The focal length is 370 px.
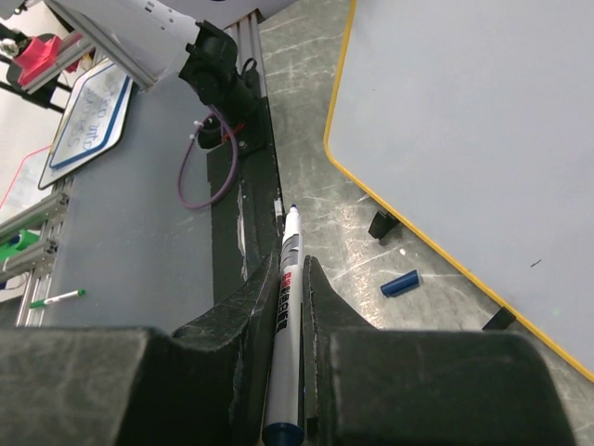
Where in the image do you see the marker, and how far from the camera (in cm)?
(287, 316), 12.0 cm

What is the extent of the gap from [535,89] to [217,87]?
0.413 meters

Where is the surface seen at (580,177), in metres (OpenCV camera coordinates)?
(0.200, -0.031, 0.261)

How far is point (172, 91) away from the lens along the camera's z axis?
788mm

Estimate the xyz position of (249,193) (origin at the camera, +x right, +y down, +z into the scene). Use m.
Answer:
(-0.082, -0.041, 0.544)

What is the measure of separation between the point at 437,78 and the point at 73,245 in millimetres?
703

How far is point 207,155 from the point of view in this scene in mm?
629

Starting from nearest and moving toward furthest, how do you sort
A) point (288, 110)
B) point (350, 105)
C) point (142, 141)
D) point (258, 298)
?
point (258, 298)
point (350, 105)
point (288, 110)
point (142, 141)

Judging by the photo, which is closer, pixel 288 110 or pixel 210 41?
pixel 210 41

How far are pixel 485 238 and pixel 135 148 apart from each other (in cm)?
68.9

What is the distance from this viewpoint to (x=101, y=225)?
68.7 centimetres

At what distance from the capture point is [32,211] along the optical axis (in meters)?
0.793

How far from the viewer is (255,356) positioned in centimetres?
8.5

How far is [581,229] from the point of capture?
262mm

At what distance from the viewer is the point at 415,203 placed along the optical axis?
36.2 centimetres

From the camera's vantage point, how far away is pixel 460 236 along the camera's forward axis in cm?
33.4

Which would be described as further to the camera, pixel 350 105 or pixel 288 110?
pixel 288 110

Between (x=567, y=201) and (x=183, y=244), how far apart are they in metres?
0.482
